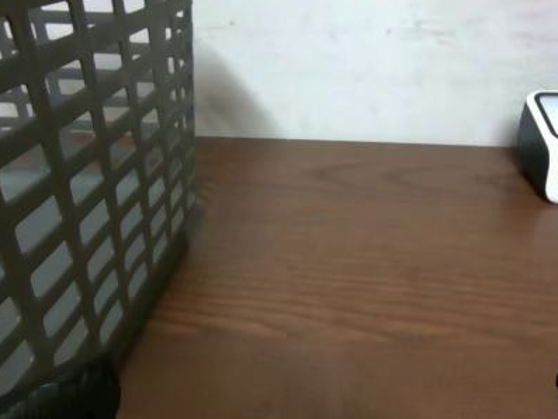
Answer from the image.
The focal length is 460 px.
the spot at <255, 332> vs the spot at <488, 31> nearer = The spot at <255, 332>.
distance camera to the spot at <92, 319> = 0.251 meters.
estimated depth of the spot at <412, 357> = 0.298 meters.
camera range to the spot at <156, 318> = 0.349 meters.
